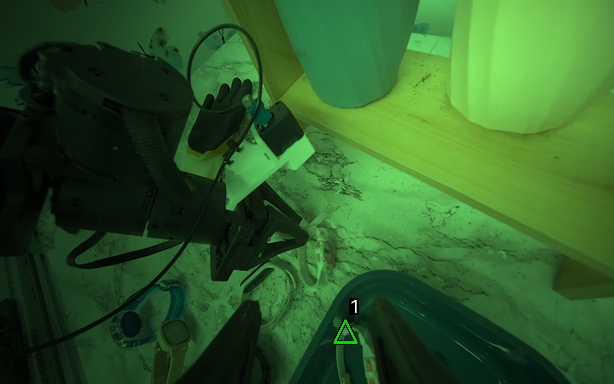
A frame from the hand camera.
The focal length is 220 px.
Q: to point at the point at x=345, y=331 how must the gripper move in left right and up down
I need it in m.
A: right by 0.034 metres and down by 0.114 metres
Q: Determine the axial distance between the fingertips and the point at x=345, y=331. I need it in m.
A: roughly 0.064 metres
